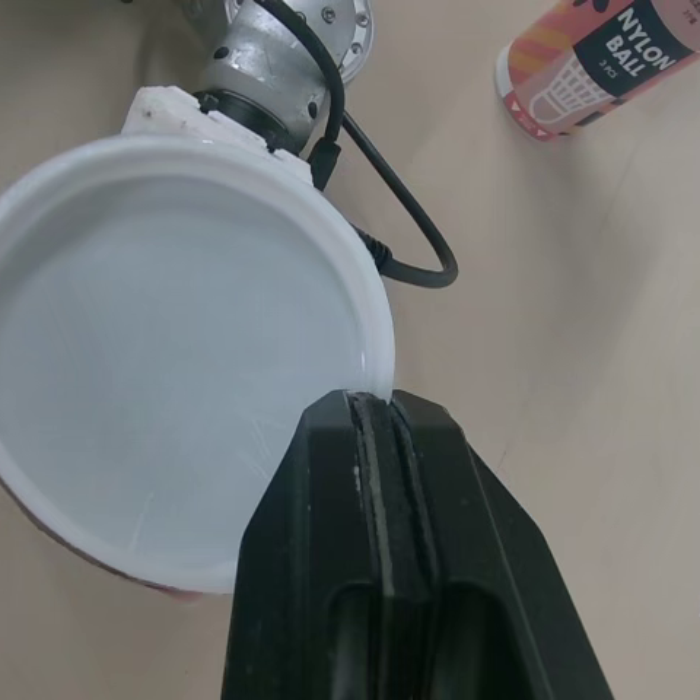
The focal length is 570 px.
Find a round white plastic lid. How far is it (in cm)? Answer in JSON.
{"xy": [159, 298], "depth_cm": 10.7}
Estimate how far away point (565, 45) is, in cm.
29.8
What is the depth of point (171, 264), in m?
0.107
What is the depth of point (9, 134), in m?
0.215
